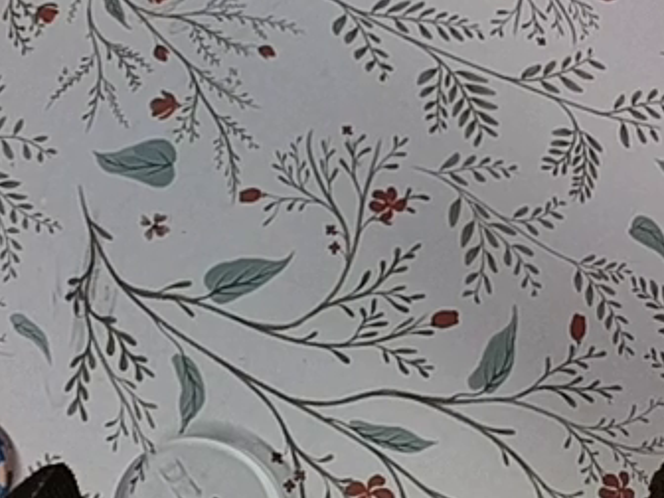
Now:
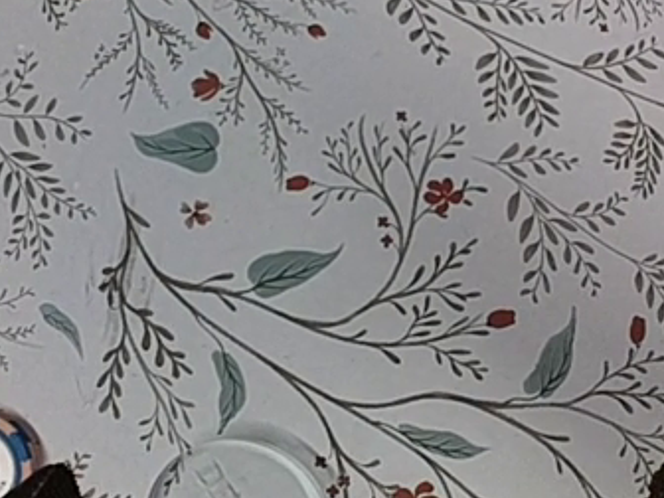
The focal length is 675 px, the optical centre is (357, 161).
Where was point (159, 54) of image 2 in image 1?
[119, 76]
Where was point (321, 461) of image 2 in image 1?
[277, 457]
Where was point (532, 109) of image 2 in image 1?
[472, 120]
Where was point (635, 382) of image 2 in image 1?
[577, 377]
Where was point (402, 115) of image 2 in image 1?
[347, 129]
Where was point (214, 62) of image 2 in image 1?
[170, 82]
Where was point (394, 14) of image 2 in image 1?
[340, 34]
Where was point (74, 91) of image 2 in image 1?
[39, 112]
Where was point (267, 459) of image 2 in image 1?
[227, 456]
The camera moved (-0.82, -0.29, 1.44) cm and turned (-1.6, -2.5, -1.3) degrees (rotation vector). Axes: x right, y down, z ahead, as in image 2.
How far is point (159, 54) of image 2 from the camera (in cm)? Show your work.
Same point in image 1: (119, 76)
Lens distortion: too large to triangulate
Depth ≈ 25.4 cm
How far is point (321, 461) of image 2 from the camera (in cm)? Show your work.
Same point in image 1: (277, 457)
Lens distortion: too large to triangulate
Depth ≈ 20.6 cm
